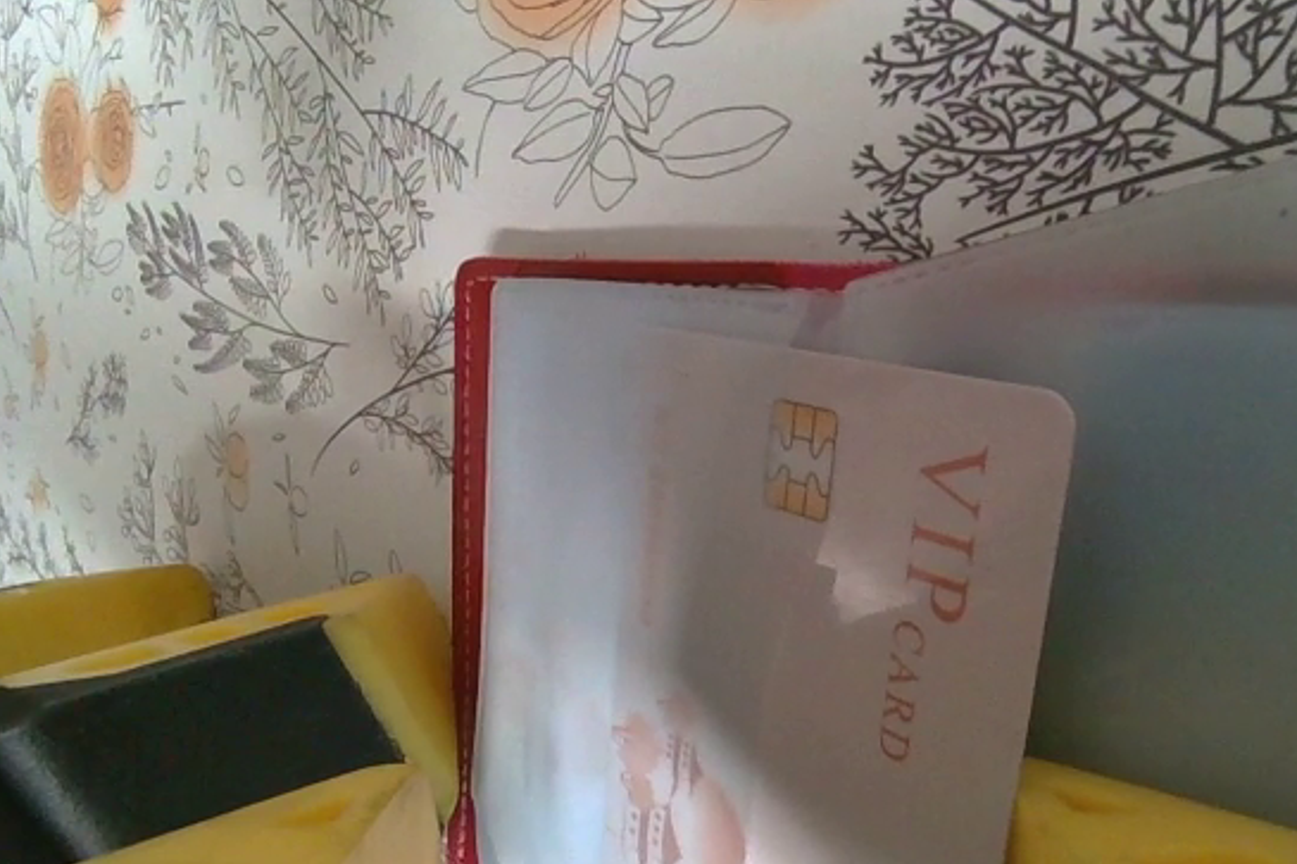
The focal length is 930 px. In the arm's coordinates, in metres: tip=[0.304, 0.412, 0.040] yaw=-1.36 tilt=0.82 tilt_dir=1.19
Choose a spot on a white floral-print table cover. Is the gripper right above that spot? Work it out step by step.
White floral-print table cover: pixel (241, 105)
Spot straight below the gripper: (753, 778)
Error right in the image ≈ -0.143 m
Error up in the image ≈ 0.108 m
Image right, in the arm's axes = (cos(yaw), sin(yaw)) = (cos(-1.36), sin(-1.36)) = (0.209, -0.978)
Image up, in the arm's axes = (-sin(yaw), cos(yaw)) = (0.978, 0.209)
Move = error right × image right + error up × image up = -0.143 × (0.209, -0.978) + 0.108 × (0.978, 0.209) = (0.076, 0.162) m
Goal = tip + move = (0.304, 0.412) + (0.076, 0.162) = (0.380, 0.574) m
Distance to move = √(0.076² + 0.162²) = 0.179 m
Lined up (within 0.02 m)? 0.179 ≥ 0.02, so no
